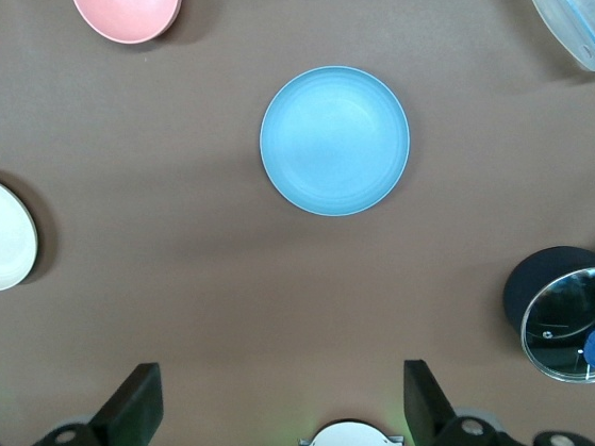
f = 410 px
Guess how far the point at (117,258) is from the lens.
A. 51 in
B. 26 in
C. 13 in
D. 7 in
Answer:
B
Guess how far the point at (453,40) is from the lens.
A. 37 in
B. 70 in
C. 20 in
D. 131 in
Answer:
C
Guess how far the point at (521,44) is from the lens.
A. 20 in
B. 34 in
Answer:
A
Guess how far the point at (329,367) is from the lens.
A. 17 in
B. 26 in
Answer:
B
